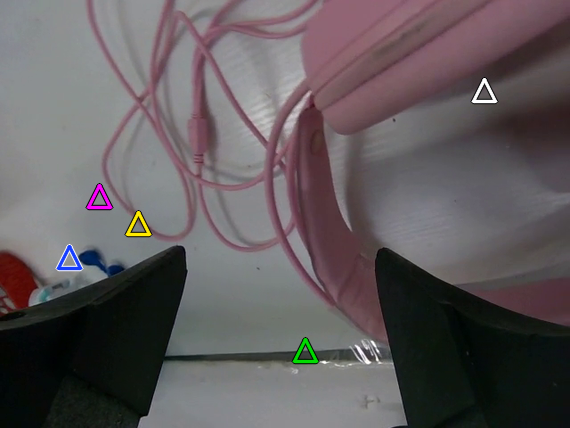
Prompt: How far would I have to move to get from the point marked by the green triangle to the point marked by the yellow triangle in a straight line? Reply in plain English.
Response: That's roughly 18.9cm.

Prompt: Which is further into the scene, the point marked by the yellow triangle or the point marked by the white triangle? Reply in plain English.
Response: The point marked by the yellow triangle is the more distant one.

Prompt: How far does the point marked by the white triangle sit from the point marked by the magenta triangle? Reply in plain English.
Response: The distance is about 32.7cm.

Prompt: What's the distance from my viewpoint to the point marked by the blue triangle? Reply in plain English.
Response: The point marked by the blue triangle sits about 39.7cm away.

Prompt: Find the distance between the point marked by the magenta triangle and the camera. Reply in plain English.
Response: 33.4cm from the camera.

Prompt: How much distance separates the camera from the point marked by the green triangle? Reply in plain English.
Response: Maybe 28.9cm.

